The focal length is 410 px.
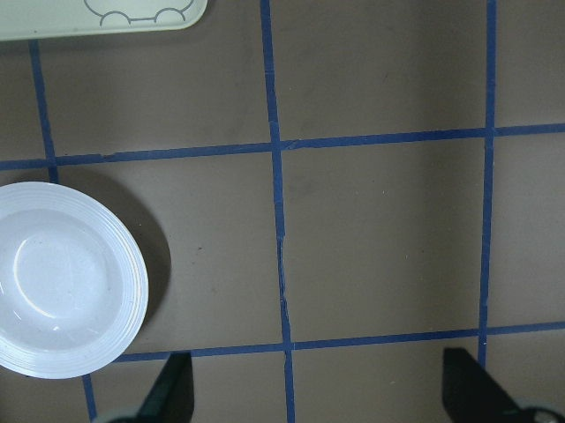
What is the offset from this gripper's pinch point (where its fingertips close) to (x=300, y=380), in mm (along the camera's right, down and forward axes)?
(5, 150, 339)

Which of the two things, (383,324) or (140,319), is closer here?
(140,319)

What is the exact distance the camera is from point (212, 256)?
467 mm

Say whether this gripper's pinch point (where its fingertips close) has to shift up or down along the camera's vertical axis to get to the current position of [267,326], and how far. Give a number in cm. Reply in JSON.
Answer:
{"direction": "down", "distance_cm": 8.0}

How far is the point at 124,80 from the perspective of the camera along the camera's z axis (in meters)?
0.429

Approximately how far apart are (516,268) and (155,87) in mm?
459

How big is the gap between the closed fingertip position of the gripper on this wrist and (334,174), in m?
0.314

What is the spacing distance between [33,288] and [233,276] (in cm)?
22.6

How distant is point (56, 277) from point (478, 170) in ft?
1.610

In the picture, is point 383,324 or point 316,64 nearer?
point 316,64

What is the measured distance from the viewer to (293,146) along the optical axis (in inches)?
17.63

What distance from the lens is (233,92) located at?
0.435 meters

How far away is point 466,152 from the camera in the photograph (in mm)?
455

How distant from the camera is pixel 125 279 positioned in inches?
17.40

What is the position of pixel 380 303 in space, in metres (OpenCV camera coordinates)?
(0.109, 0.113, 0.484)

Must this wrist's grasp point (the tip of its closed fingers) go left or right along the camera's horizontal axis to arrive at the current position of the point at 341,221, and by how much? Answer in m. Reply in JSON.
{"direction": "right", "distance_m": 0.050}

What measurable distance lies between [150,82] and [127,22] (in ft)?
0.204

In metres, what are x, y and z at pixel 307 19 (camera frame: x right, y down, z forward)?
(0.021, -0.197, 0.424)

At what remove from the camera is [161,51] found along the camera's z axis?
16.74 inches

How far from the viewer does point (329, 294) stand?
0.480m

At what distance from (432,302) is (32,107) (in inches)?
19.60

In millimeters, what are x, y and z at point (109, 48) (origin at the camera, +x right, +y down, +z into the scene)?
(-185, -166, 423)

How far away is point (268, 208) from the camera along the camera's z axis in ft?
1.508

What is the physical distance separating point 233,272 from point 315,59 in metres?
0.253

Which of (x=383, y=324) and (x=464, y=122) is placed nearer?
(x=464, y=122)
